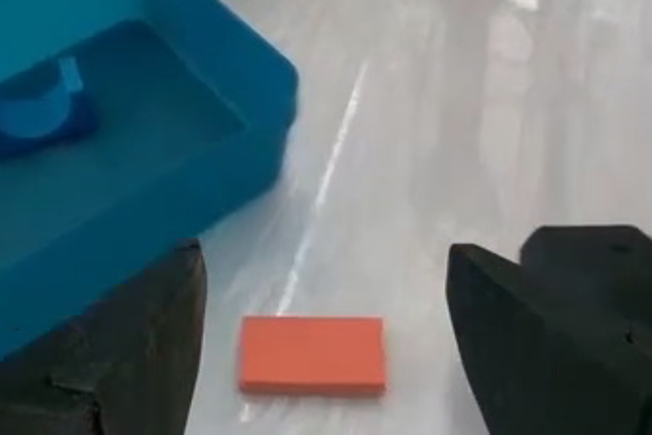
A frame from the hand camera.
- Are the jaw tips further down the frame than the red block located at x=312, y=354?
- No.
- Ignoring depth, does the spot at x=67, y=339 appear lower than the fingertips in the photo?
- Yes.
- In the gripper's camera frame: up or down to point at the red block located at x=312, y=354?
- It's down.
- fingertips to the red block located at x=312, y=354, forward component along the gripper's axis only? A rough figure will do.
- Roughly 122 millimetres ahead of the tips.
